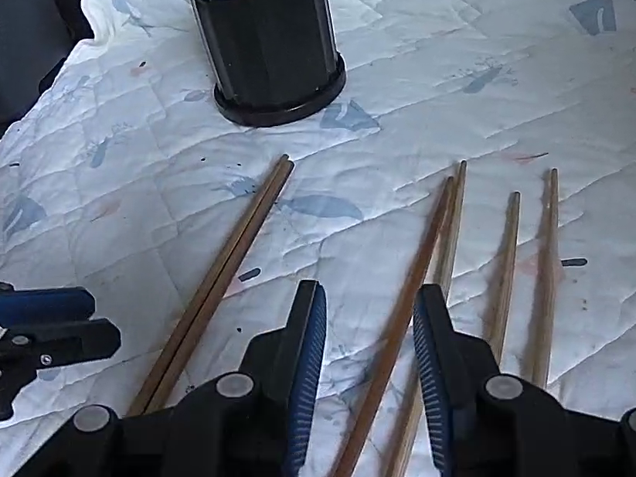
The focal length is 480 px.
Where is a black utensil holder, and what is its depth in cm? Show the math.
Position in the image: (279, 66)
Opposite edges: (208, 57), (331, 26)
Span in the image = sqrt((331 - 208)^2 + (57 - 26)^2) = 127 px
Actual span ≈ 10.0 cm
Depth = focal length * actual span / span in the image = 480 * 10.0 / 127 = 37.8 cm
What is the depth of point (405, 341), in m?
0.221
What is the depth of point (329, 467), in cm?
17.7
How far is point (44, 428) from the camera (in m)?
0.192
